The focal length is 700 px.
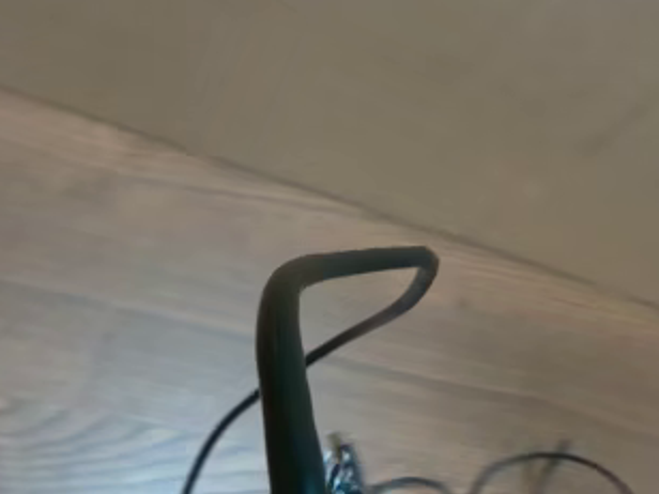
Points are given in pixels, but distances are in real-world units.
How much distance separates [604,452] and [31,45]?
2.159 feet

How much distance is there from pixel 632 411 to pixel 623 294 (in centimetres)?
14.5

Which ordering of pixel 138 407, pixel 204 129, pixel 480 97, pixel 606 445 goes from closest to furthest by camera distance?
pixel 138 407, pixel 480 97, pixel 204 129, pixel 606 445

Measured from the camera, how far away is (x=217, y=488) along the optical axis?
527 mm

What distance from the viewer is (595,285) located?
0.81 meters

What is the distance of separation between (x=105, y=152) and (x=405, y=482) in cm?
38.8

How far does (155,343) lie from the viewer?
0.56m

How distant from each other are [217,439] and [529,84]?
0.37 metres

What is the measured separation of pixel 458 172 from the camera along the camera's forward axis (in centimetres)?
64.6

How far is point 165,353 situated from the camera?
0.55m

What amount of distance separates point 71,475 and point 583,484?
0.48m

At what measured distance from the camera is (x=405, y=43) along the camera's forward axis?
521 millimetres

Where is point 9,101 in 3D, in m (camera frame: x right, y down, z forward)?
(-0.271, -0.123, 0.589)

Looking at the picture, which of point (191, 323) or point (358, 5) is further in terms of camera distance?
point (191, 323)

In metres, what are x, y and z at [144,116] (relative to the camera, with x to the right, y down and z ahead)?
(-0.161, -0.113, 0.608)

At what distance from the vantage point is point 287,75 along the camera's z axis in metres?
0.56

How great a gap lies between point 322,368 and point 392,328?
9.0 cm

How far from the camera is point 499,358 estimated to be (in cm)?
70.6

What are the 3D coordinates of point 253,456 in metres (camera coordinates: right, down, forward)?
(-0.061, 0.168, 0.550)

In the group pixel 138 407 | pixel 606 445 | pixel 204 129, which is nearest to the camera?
pixel 138 407

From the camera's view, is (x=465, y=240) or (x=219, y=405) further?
(x=465, y=240)

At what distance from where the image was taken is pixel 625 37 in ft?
1.64

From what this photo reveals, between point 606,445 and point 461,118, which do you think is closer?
point 461,118
